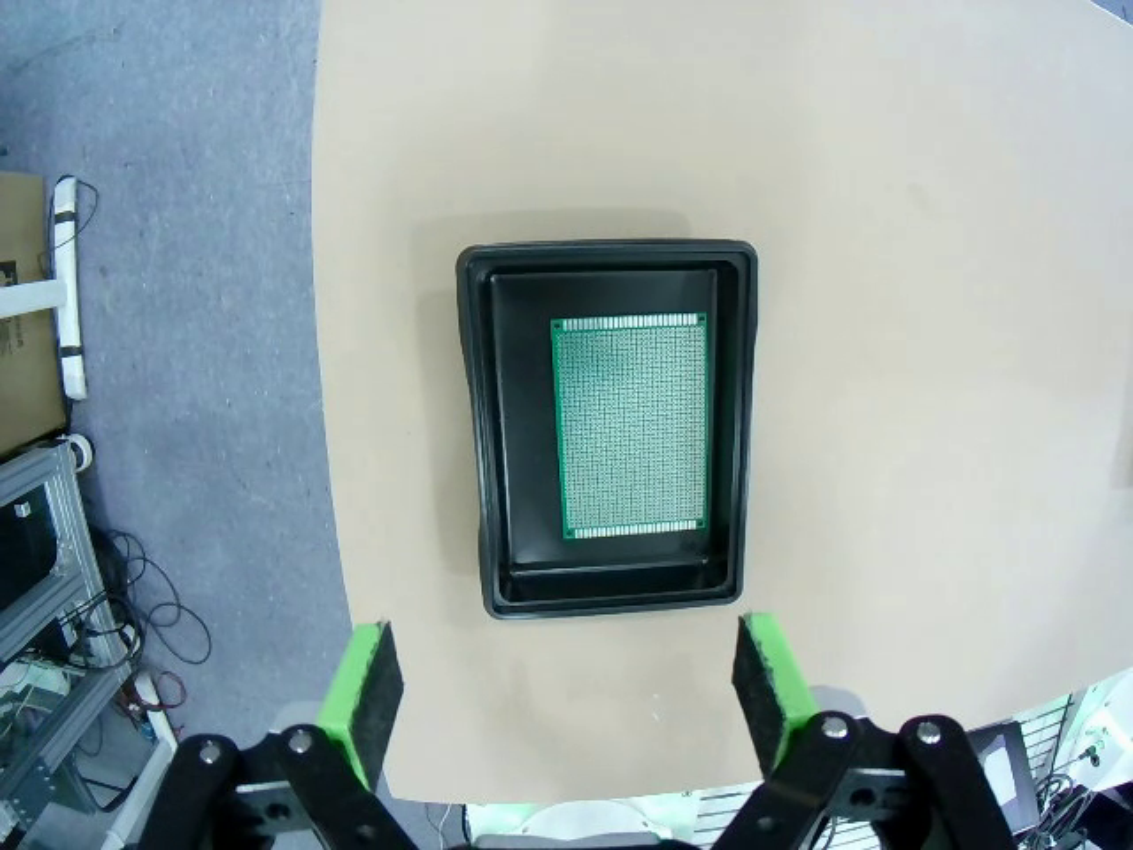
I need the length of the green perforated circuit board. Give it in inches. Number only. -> 4.6
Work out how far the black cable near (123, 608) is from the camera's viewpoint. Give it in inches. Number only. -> 49.7
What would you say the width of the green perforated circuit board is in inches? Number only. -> 3.1
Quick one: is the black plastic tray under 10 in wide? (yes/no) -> yes
